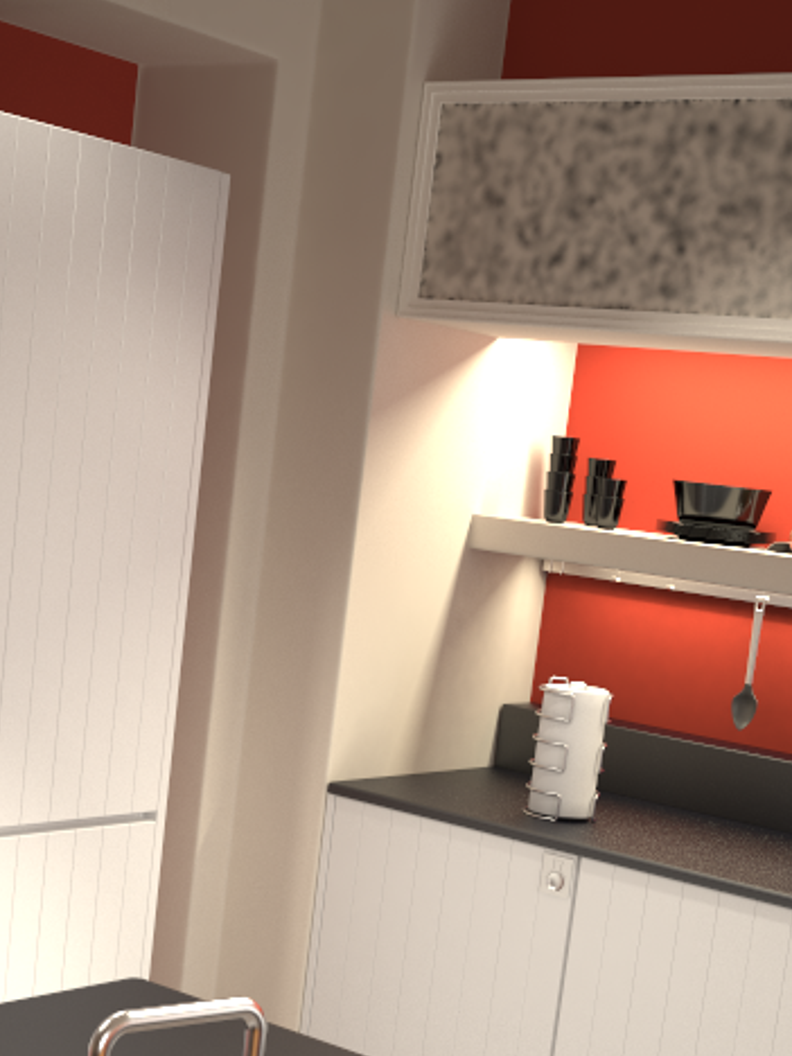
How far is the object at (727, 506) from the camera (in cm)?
468.2
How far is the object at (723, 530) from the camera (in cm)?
469.2
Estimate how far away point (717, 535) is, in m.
4.687
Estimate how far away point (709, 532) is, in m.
4.685
